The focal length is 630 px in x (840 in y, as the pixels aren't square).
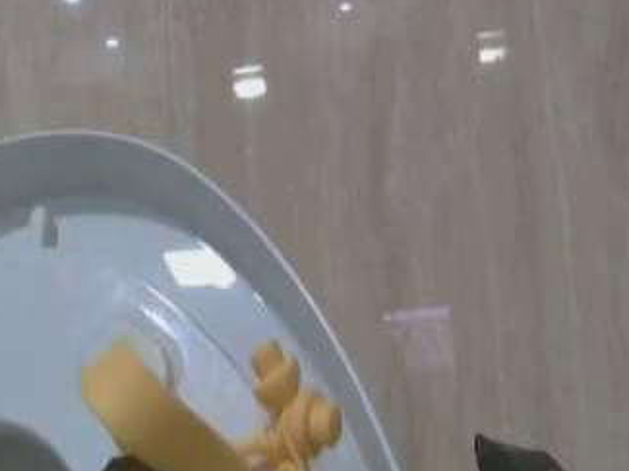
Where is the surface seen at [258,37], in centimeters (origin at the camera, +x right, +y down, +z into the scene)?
(-4.9, -13.0, 55.9)

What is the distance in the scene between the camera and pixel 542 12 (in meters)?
0.541

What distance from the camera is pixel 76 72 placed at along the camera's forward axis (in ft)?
1.850

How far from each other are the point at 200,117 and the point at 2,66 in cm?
18.8

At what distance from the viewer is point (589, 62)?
52.9 centimetres

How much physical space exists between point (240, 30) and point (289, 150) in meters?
0.096

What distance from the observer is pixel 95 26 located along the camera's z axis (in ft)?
1.876

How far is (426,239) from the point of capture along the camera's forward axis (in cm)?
51.4

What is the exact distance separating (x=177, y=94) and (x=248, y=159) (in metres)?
0.080

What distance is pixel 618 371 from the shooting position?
1.577 ft

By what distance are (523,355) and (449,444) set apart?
0.255 feet

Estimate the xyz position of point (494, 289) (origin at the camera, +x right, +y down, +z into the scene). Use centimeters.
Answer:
(14.4, 3.3, 50.2)

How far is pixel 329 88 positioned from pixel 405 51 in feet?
0.226

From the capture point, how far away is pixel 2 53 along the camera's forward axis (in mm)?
571

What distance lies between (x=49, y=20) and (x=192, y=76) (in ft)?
0.469

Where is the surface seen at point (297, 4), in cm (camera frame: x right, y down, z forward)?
(-1.5, -15.2, 56.3)

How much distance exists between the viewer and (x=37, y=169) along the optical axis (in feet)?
1.069

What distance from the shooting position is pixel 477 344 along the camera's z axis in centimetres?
49.5
